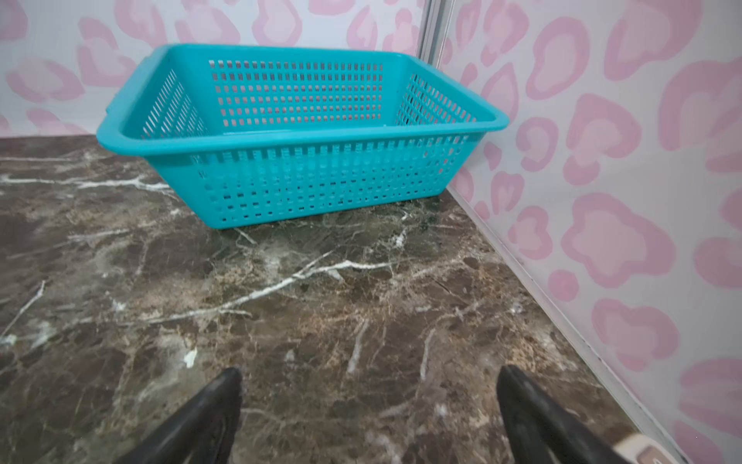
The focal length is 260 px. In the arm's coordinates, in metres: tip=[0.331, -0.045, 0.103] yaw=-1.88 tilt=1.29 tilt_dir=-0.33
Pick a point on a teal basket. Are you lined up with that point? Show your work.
Teal basket: at (264, 103)
Where the gripper would land if it went straight down: (354, 441)
Gap right in the picture: about -0.147 m
Gap up in the picture: about 0.369 m
Picture right, in the arm's axes = (cos(yaw), sin(yaw)) = (cos(-1.88), sin(-1.88)) = (-0.304, -0.953)
Picture up, in the arm's axes = (-sin(yaw), cos(yaw)) = (0.953, -0.304)
Move = gap right * picture right + gap up * picture up = -0.147 * (-0.304, -0.953) + 0.369 * (0.953, -0.304) = (0.396, 0.028) m
Target = tip + move = (0.331, -0.045) + (0.396, 0.028) = (0.727, -0.017) m
Distance to move = sqrt(0.396^2 + 0.028^2) = 0.397 m
Lined up (within 0.02 m)? 0.397 >= 0.02, so no
